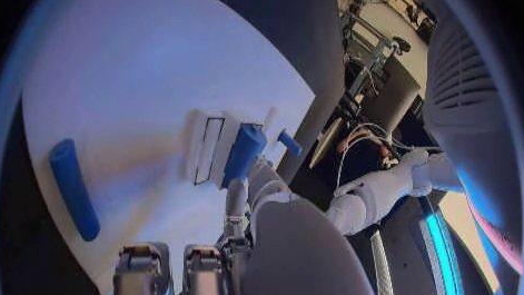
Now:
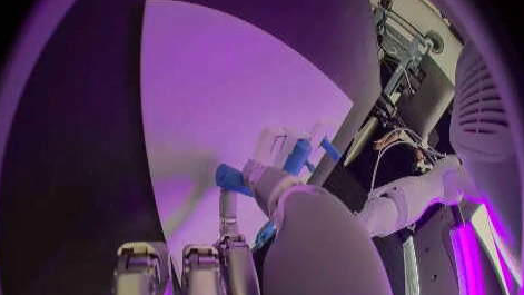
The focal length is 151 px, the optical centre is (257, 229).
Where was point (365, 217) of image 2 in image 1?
[332, 216]
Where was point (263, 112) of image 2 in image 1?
[189, 87]
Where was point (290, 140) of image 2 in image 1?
[231, 125]
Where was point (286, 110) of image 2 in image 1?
[225, 87]
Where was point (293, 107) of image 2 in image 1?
[235, 84]
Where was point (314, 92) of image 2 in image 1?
[264, 69]
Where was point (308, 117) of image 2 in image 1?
[259, 101]
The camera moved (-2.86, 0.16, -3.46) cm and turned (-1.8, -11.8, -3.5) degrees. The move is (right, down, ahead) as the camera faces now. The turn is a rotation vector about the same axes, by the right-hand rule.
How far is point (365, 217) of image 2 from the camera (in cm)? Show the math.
Match in image 1: (332, 216)
Lens distortion: too large to triangulate
Depth: about 32.9 cm
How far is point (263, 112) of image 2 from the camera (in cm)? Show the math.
Match in image 1: (189, 87)
Lens distortion: too large to triangulate
Depth: about 11.5 cm
